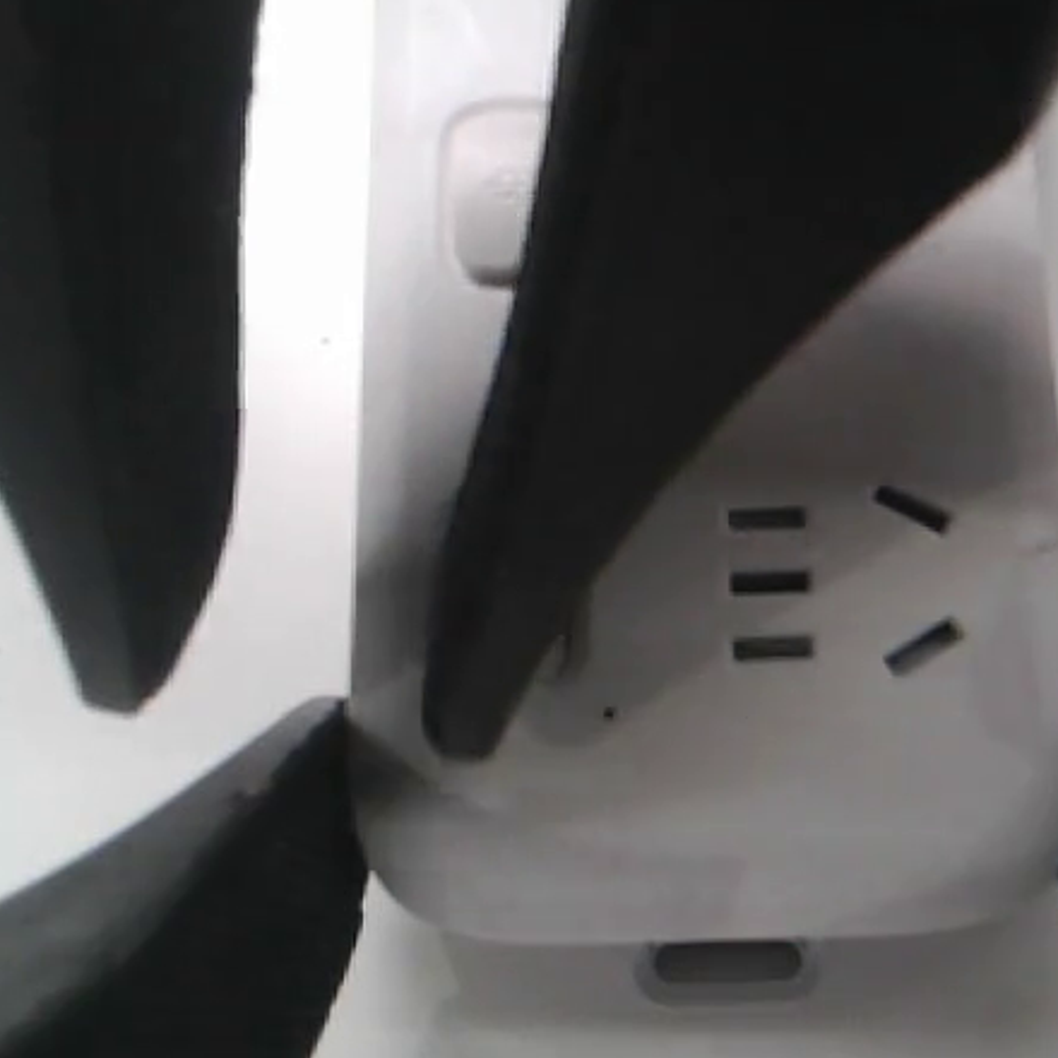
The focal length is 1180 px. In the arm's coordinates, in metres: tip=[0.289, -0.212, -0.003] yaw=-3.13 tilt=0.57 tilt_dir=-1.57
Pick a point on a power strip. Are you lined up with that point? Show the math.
Power strip: pixel (734, 806)
Spot straight below the gripper: (721, 825)
Offset right in the image: about 0.001 m
Offset up in the image: about 0.002 m
Image right, in the arm's axes = (cos(yaw), sin(yaw)) = (cos(-3.13), sin(-3.13)) = (-1.000, -0.012)
Image up, in the arm's axes = (-sin(yaw), cos(yaw)) = (0.012, -1.000)
Move = offset right * image right + offset up * image up = 0.001 * (-1.000, -0.012) + 0.002 * (0.012, -1.000) = (-0.001, -0.002) m
Target = tip + move = (0.289, -0.212) + (-0.001, -0.002) = (0.288, -0.214) m
Distance to move = sqrt((-0.001)^2 + (-0.002)^2) = 0.002 m
Lined up (within 0.02 m)? 0.002 < 0.02, so yes
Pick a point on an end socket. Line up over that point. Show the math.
End socket: pixel (818, 575)
Spot straight below the gripper: (721, 825)
Offset right in the image: about 0.009 m
Offset up in the image: about 0.024 m
Image right, in the arm's axes = (cos(yaw), sin(yaw)) = (cos(-3.13), sin(-3.13)) = (-1.000, -0.012)
Image up, in the arm's axes = (-sin(yaw), cos(yaw)) = (0.012, -1.000)
Move = offset right * image right + offset up * image up = 0.009 * (-1.000, -0.012) + 0.024 * (0.012, -1.000) = (-0.009, -0.024) m
Target = tip + move = (0.289, -0.212) + (-0.009, -0.024) = (0.280, -0.236) m
Distance to move = sqrt((-0.009)^2 + (-0.024)^2) = 0.026 m
Lined up before moving (within 0.02 m)? 0.026 >= 0.02, so no
